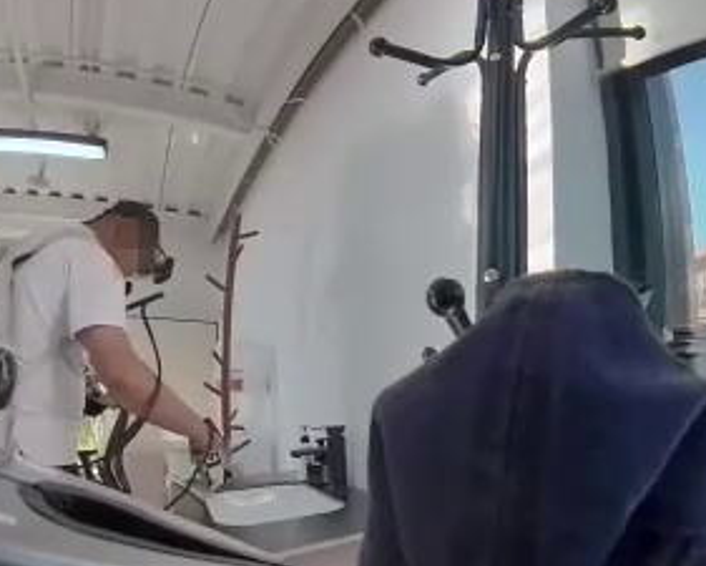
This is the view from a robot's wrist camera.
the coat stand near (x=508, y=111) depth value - 368 mm
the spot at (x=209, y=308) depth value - 3689 mm
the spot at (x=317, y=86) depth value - 2185 mm
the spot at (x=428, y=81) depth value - 611 mm
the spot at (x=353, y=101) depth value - 1596 mm
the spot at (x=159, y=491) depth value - 2663 mm
